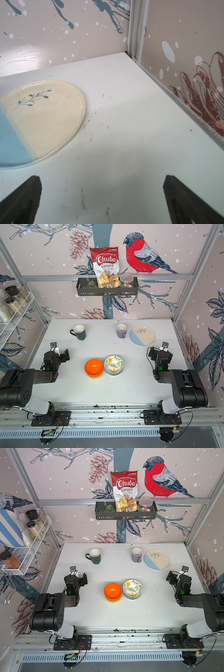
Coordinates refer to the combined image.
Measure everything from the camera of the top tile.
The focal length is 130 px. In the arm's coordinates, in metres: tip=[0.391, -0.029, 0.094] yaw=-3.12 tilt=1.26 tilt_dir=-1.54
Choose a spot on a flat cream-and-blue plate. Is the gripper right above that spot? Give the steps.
Flat cream-and-blue plate: at (31, 123)
Going straight down, the gripper lands at: (104, 208)
Error right in the image ≈ -0.138 m
Error up in the image ≈ 0.121 m
Image right, in the arm's axes = (cos(yaw), sin(yaw)) = (cos(-3.12), sin(-3.12)) = (-1.000, -0.022)
Image up, in the arm's axes = (-sin(yaw), cos(yaw)) = (0.022, -1.000)
Move = error right × image right + error up × image up = -0.138 × (-1.000, -0.022) + 0.121 × (0.022, -1.000) = (0.141, -0.118) m
Goal = tip + move = (0.391, -0.029) + (0.141, -0.118) = (0.532, -0.147) m
Length of the move = √(0.141² + (-0.118)²) = 0.184 m
Lined up (within 0.02 m)? 0.184 ≥ 0.02, so no
